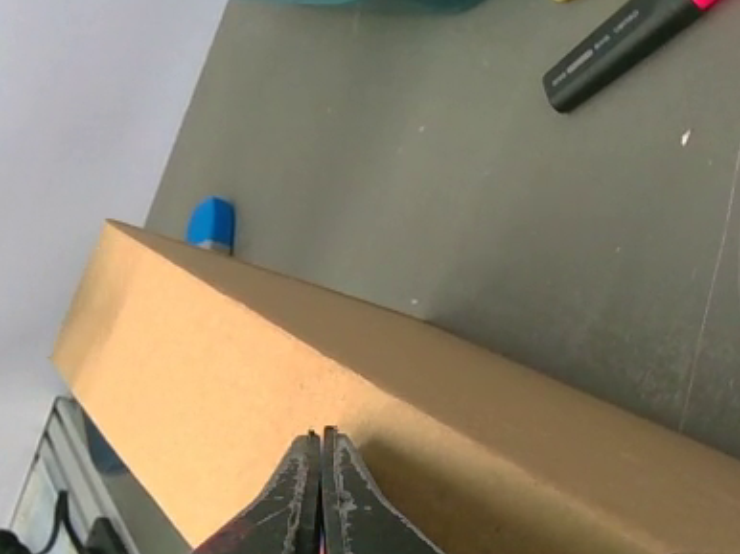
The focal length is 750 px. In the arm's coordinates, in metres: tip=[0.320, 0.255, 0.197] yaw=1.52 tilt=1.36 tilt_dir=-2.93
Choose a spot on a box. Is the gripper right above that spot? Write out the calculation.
Box: pixel (202, 359)
Spot straight below the gripper: (727, 530)
Offset right in the picture ≈ -0.059 m
Offset up in the picture ≈ 0.036 m
Picture right, in the arm's axes = (cos(yaw), sin(yaw)) = (cos(1.52), sin(1.52)) = (0.051, 0.999)
Picture up, in the arm's axes = (-sin(yaw), cos(yaw)) = (-0.999, 0.051)
Move = offset right * picture right + offset up * picture up = -0.059 * (0.051, 0.999) + 0.036 * (-0.999, 0.051) = (-0.039, -0.057) m
Goal = tip + move = (0.320, 0.255) + (-0.039, -0.057) = (0.281, 0.198) m
Distance to move = sqrt((-0.039)^2 + (-0.057)^2) = 0.069 m
Lined up (within 0.02 m)? 0.069 >= 0.02, so no
